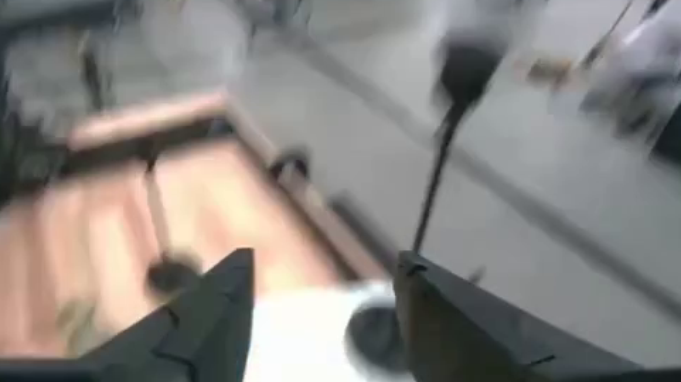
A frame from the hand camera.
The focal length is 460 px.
(1) how much do i slide the jaws over and up or down so they're lined up on the tall black holder at pixel [475, 54]
A rough figure will do.
Solution: 9cm right; 4cm up
